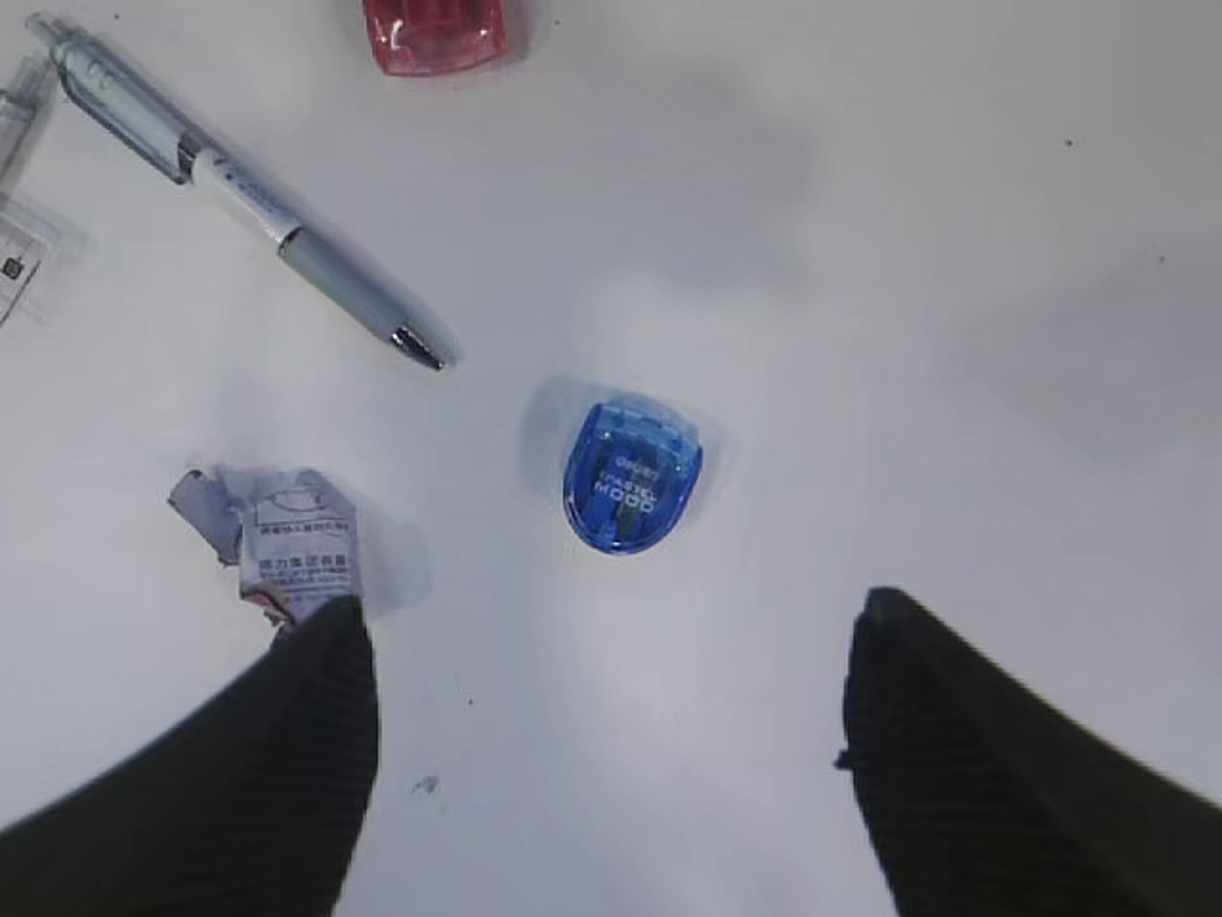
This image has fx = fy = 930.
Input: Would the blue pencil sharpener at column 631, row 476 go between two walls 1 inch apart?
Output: no
